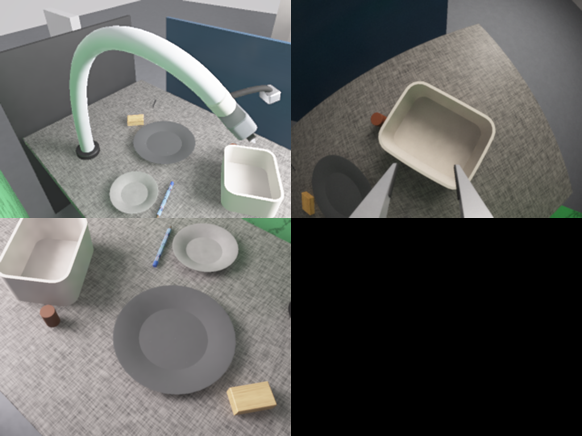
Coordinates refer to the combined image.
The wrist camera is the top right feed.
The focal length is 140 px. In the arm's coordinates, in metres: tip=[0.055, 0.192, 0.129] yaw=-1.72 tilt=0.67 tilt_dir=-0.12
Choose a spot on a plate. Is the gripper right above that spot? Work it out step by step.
Plate: pixel (339, 186)
Going straight down, the gripper lands at: (434, 151)
Offset right in the image ≈ -0.266 m
Offset up in the image ≈ -0.121 m
Image right, in the arm's axes = (cos(yaw), sin(yaw)) = (cos(-1.72), sin(-1.72)) = (-0.149, -0.989)
Image up, in the arm's axes = (-sin(yaw), cos(yaw)) = (0.989, -0.149)
Move = offset right × image right + offset up × image up = -0.266 × (-0.149, -0.989) + (-0.121) × (0.989, -0.149) = (-0.080, 0.281) m
Goal = tip + move = (0.055, 0.192) + (-0.080, 0.281) = (-0.025, 0.473) m
Length of the move = √((-0.080)² + 0.281²) = 0.292 m
Lined up (within 0.02 m)? 0.292 ≥ 0.02, so no
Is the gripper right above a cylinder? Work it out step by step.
Cylinder: pixel (378, 119)
Going straight down, the gripper lands at: (434, 151)
Offset right in the image ≈ -0.125 m
Offset up in the image ≈ 0.068 m
Image right, in the arm's axes = (cos(yaw), sin(yaw)) = (cos(-1.72), sin(-1.72)) = (-0.149, -0.989)
Image up, in the arm's axes = (-sin(yaw), cos(yaw)) = (0.989, -0.149)
Move = offset right × image right + offset up × image up = -0.125 × (-0.149, -0.989) + 0.068 × (0.989, -0.149) = (0.086, 0.113) m
Goal = tip + move = (0.055, 0.192) + (0.086, 0.113) = (0.141, 0.305) m
Length of the move = √(0.086² + 0.113²) = 0.142 m
Lined up (within 0.02 m)? 0.142 ≥ 0.02, so no
